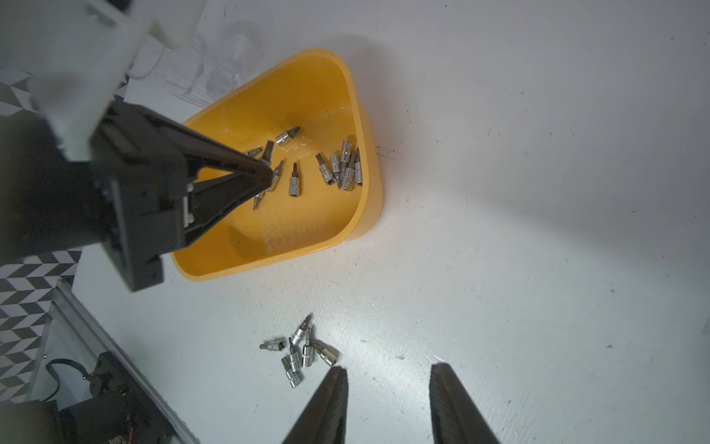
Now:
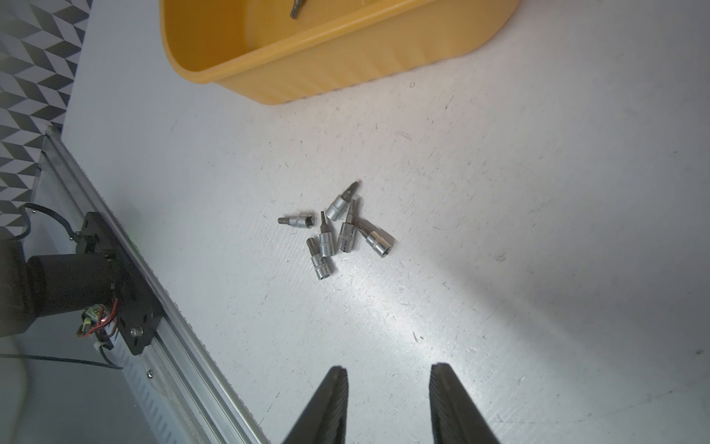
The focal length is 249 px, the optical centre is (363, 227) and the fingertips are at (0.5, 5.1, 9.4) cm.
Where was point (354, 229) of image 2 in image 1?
[312, 349]
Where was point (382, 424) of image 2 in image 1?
out of view
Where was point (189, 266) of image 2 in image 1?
[193, 389]
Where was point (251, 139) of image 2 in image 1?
[234, 287]
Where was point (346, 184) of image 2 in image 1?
[303, 317]
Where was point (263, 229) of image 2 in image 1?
[249, 353]
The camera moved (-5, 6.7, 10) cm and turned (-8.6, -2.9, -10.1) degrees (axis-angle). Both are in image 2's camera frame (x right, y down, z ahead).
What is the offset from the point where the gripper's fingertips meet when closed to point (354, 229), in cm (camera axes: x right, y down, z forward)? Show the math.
Same point in image 1: (312, 349)
Lens distortion: small, but non-square pixels can throw off triangulation
Estimated depth ~ 18.1 cm
Right of the camera = (x - centre x) * depth / focal length = (354 - 363) * 18.1 / 249 = -0.7 cm
Down from the camera = (y - centre y) * depth / focal length = (229 - 227) * 18.1 / 249 = 0.1 cm
From the fingertips = (right, down, depth) - fingertips = (-0.7, 0.1, 18.1) - (0.5, 5.1, 9.4) = (-1.2, -5.0, 8.7) cm
Between the fingers? no
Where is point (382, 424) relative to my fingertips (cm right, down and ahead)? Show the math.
Same point in image 1: out of view, so can't triangulate
Estimated depth ~ 17.3 cm
Right of the camera ~ 1.3 cm
Down from the camera ~ 12.8 cm
From the fingertips = (right, down, depth) - fingertips = (1.3, 12.8, 17.3) - (0.5, 5.1, 9.4) = (0.8, 7.7, 7.9) cm
Between the fingers? no
